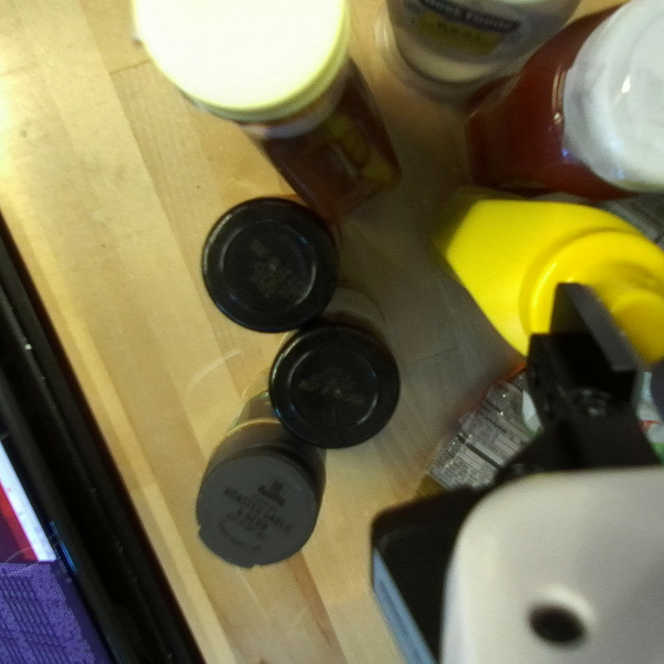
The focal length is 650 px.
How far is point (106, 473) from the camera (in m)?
0.330
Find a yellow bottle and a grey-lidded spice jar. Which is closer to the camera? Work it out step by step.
Yellow bottle: pixel (519, 245), depth ≈ 18.5 cm
Grey-lidded spice jar: pixel (260, 492), depth ≈ 21.7 cm
Compare the depths: 18.5 < 21.7
Closer: yellow bottle
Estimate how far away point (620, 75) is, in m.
0.163
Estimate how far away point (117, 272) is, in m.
0.311
